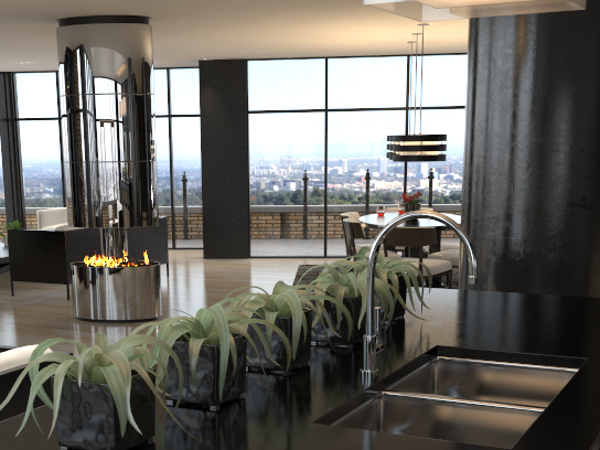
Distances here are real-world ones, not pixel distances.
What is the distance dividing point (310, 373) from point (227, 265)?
430 inches

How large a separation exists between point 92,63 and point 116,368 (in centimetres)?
747

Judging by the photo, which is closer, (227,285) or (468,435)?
(468,435)

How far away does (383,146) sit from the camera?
45.8 feet

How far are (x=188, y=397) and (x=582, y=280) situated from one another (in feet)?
10.2

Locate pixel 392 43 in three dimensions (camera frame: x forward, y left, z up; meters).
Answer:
(12.19, -1.07, 2.11)

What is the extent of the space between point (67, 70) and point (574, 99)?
548 cm

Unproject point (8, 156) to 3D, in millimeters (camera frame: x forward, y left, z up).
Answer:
(15346, 4567, 1077)

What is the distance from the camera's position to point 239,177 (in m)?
14.0

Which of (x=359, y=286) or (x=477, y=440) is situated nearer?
(x=477, y=440)

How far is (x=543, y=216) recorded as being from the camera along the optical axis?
476cm

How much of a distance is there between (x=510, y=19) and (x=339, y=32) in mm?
6187

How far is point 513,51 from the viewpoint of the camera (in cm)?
471

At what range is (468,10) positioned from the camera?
349 cm

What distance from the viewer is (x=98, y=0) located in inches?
312

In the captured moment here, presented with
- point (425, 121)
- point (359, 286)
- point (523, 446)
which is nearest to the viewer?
point (523, 446)

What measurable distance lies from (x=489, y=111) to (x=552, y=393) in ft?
7.50

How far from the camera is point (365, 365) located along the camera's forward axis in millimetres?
2453

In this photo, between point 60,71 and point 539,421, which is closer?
point 539,421

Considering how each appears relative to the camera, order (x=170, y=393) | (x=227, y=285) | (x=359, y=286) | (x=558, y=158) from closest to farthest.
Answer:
(x=170, y=393) → (x=359, y=286) → (x=558, y=158) → (x=227, y=285)

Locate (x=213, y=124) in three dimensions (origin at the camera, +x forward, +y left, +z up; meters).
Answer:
(13.96, 1.22, 1.38)

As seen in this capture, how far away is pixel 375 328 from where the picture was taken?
2502 mm

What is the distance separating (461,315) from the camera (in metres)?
3.33
